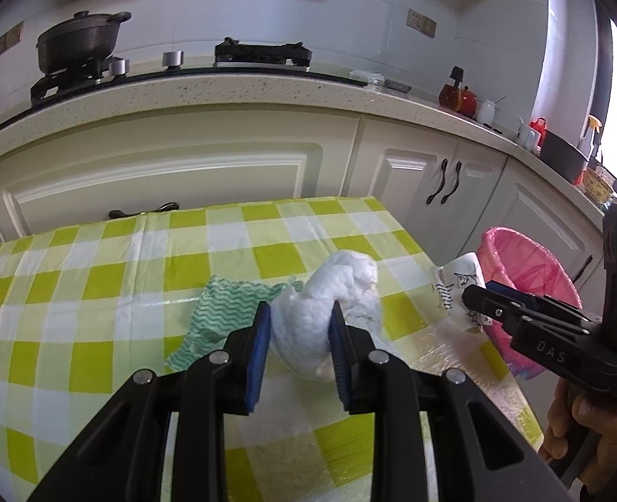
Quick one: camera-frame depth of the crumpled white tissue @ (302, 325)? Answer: Roughly 110 mm
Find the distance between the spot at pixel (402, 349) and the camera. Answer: Roughly 247 mm
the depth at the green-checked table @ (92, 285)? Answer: Roughly 229 mm
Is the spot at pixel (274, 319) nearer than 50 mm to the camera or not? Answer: No
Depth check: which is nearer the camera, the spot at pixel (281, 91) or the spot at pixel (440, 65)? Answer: The spot at pixel (281, 91)
